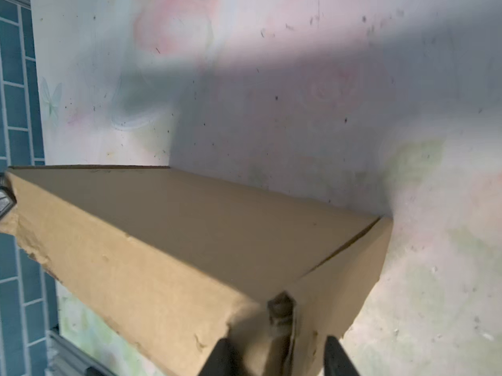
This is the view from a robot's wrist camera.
Before approaching the box at [195, 259], how far must I move horizontally and vertically to be lined up?
1. 29 mm left / 21 mm down
2. 29 mm right / 21 mm down
3. 29 mm left / 21 mm up
4. 29 mm right / 21 mm up
3
what's the forward distance to the box at [195, 259] from the fingertips along the tool axis
1. 6 mm
2. 22 mm
3. 11 mm
4. 3 mm
2
